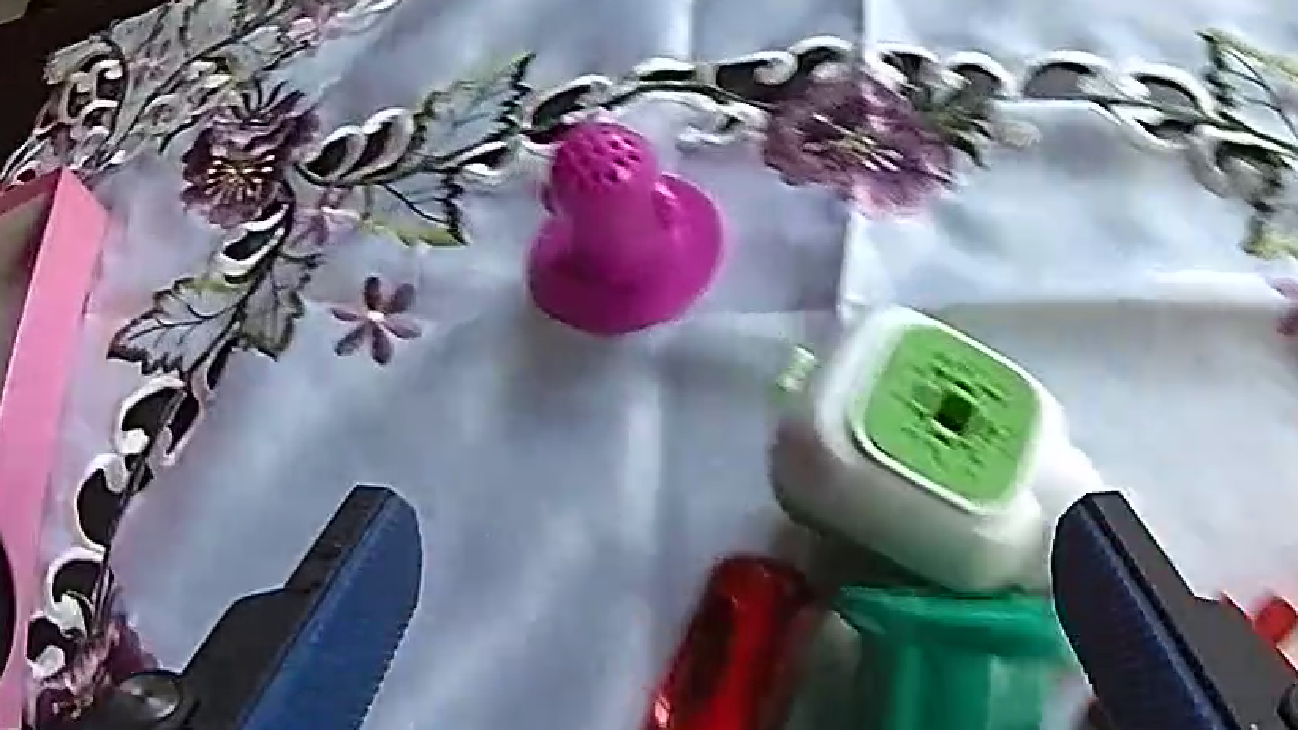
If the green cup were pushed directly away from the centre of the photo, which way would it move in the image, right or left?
Right.

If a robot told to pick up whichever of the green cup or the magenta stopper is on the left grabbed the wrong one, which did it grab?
The green cup.

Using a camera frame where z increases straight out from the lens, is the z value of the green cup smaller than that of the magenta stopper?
Yes.

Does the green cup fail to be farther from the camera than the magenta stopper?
Yes.

